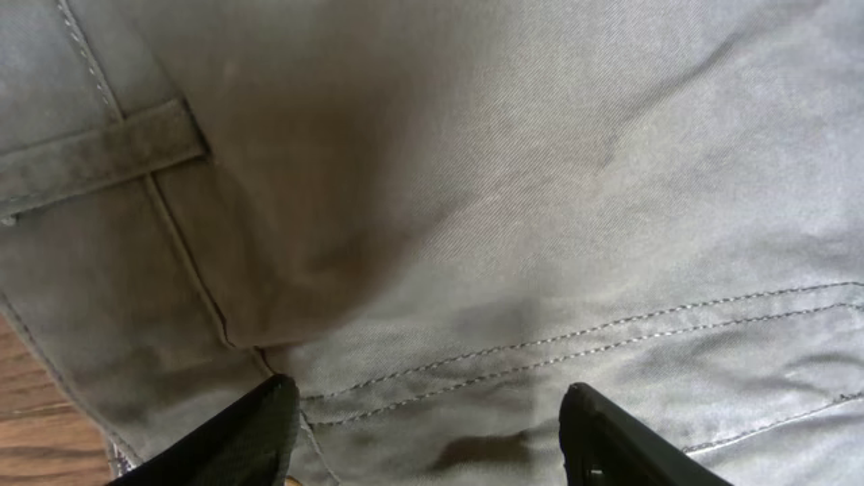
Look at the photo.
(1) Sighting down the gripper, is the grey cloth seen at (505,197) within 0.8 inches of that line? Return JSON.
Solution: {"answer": false}
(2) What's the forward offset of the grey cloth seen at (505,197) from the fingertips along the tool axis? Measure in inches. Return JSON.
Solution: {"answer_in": 1.2}
